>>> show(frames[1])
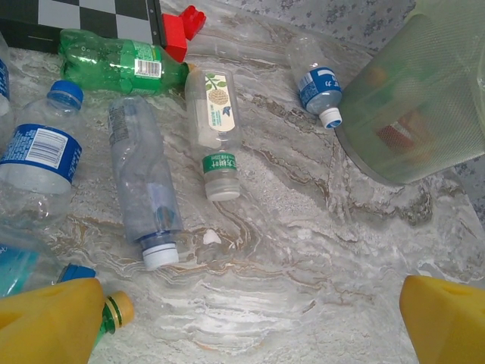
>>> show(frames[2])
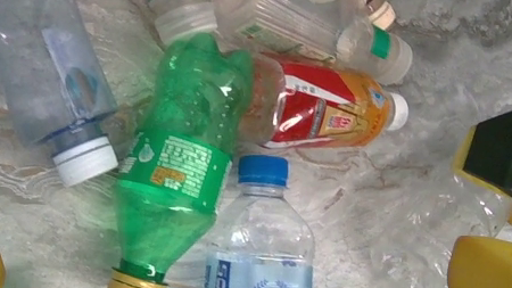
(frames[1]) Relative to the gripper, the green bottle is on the left.
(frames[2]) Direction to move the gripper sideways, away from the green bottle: right.
